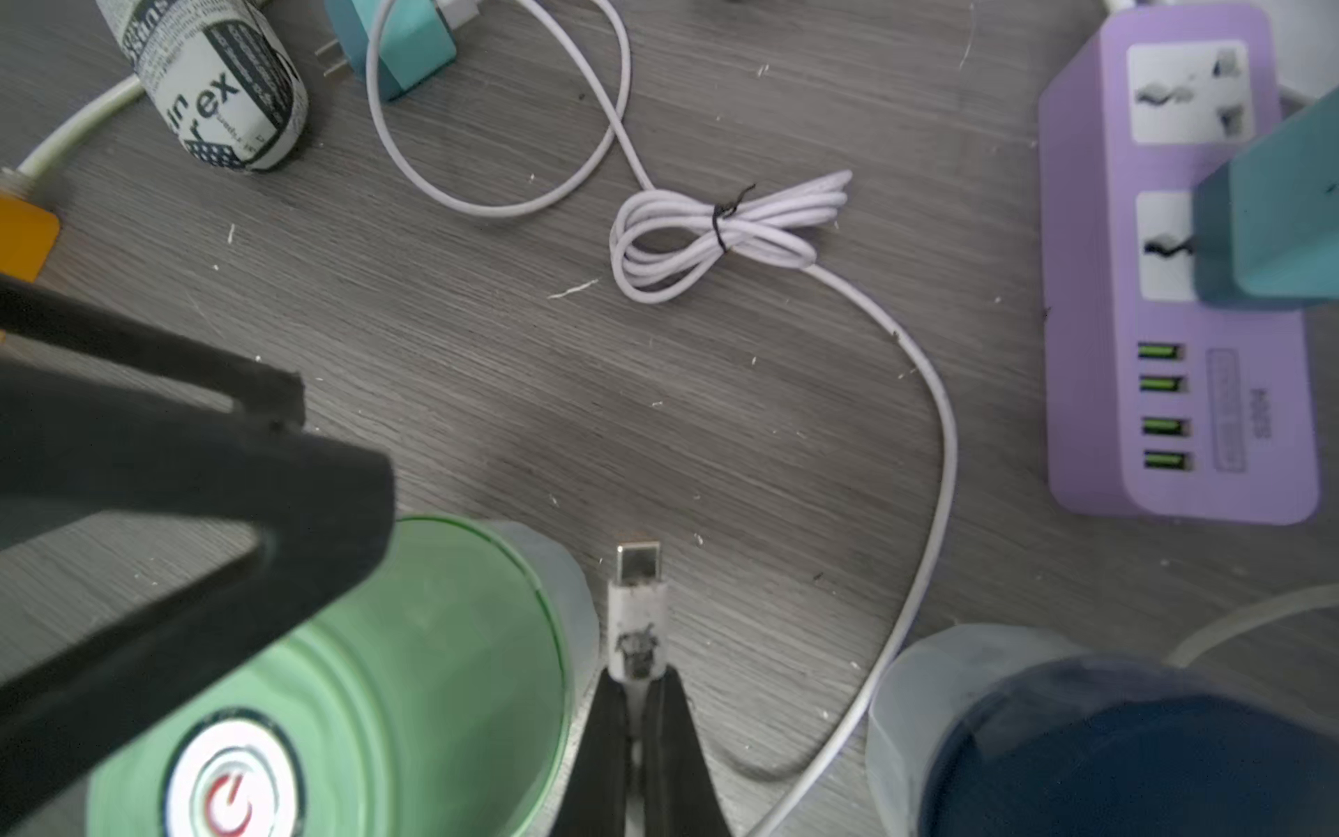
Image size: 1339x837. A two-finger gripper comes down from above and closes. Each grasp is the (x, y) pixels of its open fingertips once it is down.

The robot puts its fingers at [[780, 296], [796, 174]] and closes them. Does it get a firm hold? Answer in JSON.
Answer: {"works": true}

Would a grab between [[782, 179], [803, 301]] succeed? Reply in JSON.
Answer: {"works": true}

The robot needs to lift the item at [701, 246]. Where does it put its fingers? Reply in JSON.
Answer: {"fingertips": [[621, 175], [723, 318]]}

